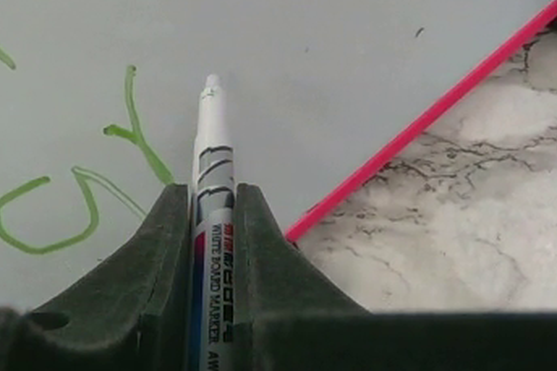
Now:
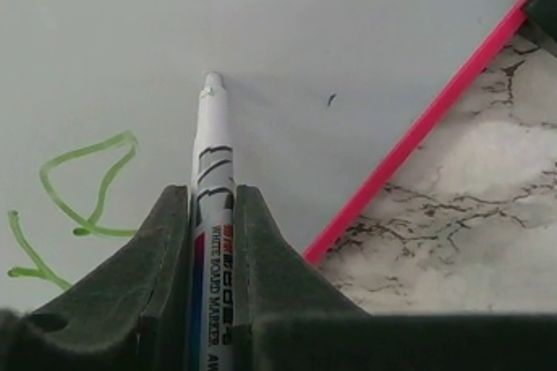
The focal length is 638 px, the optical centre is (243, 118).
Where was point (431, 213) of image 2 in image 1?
[452, 155]
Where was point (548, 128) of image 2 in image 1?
[554, 93]
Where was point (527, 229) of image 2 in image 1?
[533, 172]
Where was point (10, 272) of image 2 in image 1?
[106, 129]
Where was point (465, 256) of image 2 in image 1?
[480, 192]
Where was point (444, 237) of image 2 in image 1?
[462, 176]
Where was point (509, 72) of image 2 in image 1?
[526, 47]
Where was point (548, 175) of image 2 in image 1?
[553, 130]
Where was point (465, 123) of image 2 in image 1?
[487, 85]
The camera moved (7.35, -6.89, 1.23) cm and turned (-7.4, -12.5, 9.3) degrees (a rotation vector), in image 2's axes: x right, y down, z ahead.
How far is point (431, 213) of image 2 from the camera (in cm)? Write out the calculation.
Same point in image 1: (452, 155)
Lens distortion: small
Corrected for the turn = (452, 155) rotated by (7.4, 12.5, -9.3) degrees = (619, 22)
Parallax in y = 22 − 213 = -191 px
Pixels from centre = 22 − 118 = -96 px
Depth = (focal length × move down − pixels from centre × move ahead) / parallax = (638 × (-6.89) − (-96) × 1.23) / (-191) = (-4395.82 − (-118.08)) / (-191) = -4277.74 / (-191) = 22.4 cm
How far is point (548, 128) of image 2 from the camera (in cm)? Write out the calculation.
Same point in image 1: (554, 93)
Lens distortion: small
Corrected for the turn = (554, 93) rotated by (7.4, 12.5, -9.3) degrees = (741, -72)
Parallax in y = -72 − 128 = -200 px
Pixels from centre = -72 − 118 = -190 px
Depth = (focal length × move down − pixels from centre × move ahead) / parallax = (638 × (-6.89) − (-190) × 1.23) / (-200) = (-4395.82 − (-233.7)) / (-200) = -4162.12 / (-200) = 20.8 cm
